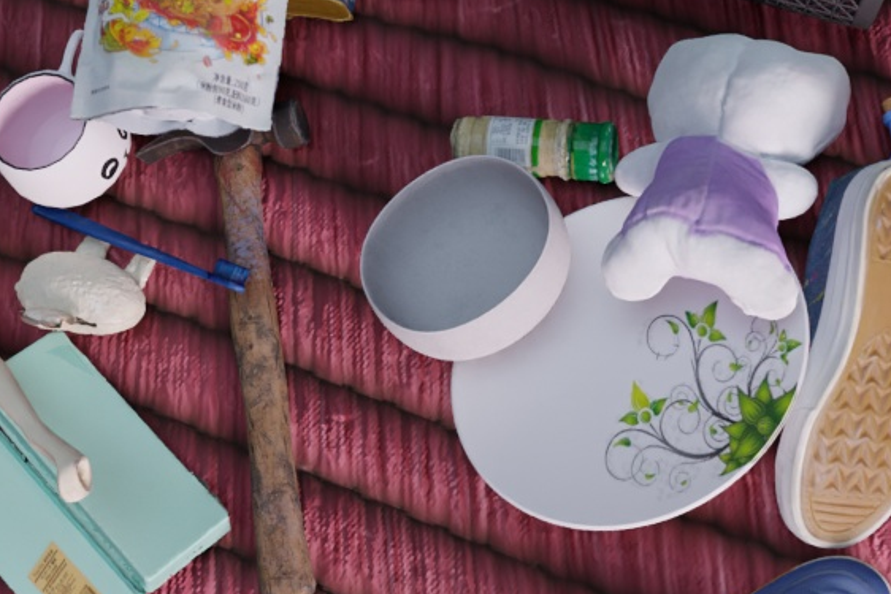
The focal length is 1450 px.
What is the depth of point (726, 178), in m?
0.858
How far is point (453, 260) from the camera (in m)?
0.893
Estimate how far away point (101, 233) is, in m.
0.969
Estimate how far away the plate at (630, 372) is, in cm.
90.2
